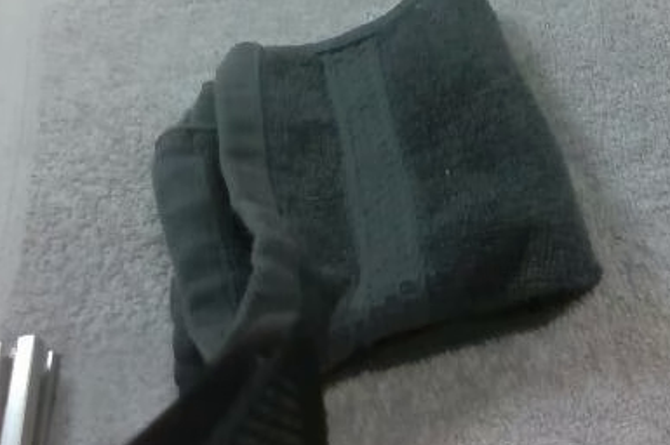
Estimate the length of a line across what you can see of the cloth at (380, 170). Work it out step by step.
Physical size ≈ 13.2 cm
Edges: (166, 232), (545, 123)
Apparent size = √((545 − 166)² + (232 − 123)²) = 394 px
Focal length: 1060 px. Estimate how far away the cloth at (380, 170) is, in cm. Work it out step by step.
Depth = focal length × physical size / apparent size = 1060 × 13.2 / 394 = 35.5 cm
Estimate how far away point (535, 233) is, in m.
0.338
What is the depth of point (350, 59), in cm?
40.7
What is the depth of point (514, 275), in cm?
34.4
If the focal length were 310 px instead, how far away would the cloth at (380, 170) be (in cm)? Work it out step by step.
Depth = focal length × physical size / apparent size = 310 × 13.2 / 394 = 10.4 cm
